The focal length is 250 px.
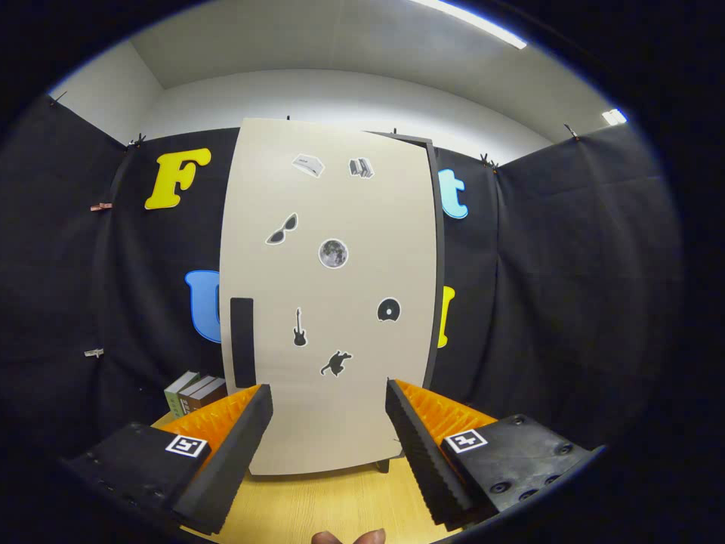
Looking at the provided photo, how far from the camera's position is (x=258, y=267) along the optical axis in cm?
29.7

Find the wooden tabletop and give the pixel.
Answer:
(322, 506)

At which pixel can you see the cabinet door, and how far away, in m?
[328,295], 0.341 m

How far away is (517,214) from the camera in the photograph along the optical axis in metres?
0.977

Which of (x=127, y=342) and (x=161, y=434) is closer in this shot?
(x=161, y=434)

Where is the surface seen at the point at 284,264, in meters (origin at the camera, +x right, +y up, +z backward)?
(-0.102, 0.013, -0.313)

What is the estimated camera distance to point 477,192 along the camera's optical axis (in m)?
1.096

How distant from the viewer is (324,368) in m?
0.333

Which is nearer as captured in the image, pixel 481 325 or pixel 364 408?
pixel 364 408

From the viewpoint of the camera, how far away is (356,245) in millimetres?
363

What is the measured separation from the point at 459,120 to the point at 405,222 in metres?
1.345

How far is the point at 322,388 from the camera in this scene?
32.8 centimetres

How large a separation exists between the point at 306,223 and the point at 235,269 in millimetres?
120

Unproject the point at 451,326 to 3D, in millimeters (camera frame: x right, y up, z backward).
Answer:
(419, -281, -1067)

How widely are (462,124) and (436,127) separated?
0.755ft

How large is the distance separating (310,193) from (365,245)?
12.0 centimetres

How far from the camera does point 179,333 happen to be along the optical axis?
710mm

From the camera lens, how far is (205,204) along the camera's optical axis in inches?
29.94

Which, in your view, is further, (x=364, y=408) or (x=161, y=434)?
(x=364, y=408)

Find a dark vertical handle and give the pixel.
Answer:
(242, 341)
